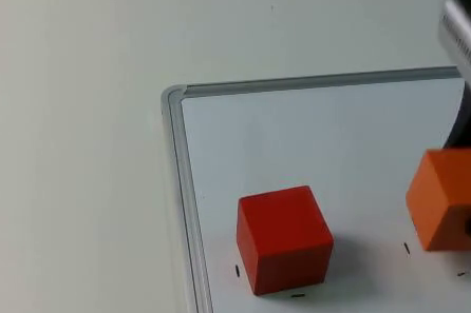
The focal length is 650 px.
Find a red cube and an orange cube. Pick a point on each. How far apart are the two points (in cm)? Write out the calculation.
Red cube: at (284, 237), depth ~ 40.4 cm
Orange cube: at (455, 180), depth ~ 40.2 cm
Gap in the image plane ~ 11.0 cm
Depth gap = 40.4 - 40.2 = 0.2 cm
Straight-line distance = sqrt(gap in the image plane**2 + depth gap**2) = sqrt(11.0**2 + 0.2**2) = 11.0 cm
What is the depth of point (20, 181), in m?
0.51
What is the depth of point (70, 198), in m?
0.50
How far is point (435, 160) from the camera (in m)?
0.41
